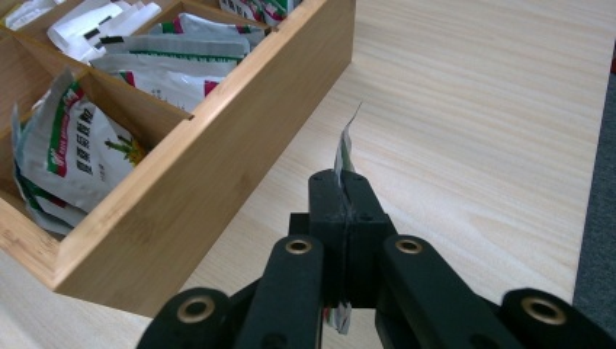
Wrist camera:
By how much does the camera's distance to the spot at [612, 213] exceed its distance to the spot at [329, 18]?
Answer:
63.6 centimetres.
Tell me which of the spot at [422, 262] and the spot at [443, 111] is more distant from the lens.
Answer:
The spot at [443, 111].
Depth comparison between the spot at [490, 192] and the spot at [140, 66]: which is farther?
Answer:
The spot at [490, 192].
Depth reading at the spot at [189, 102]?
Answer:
16.9 centimetres.
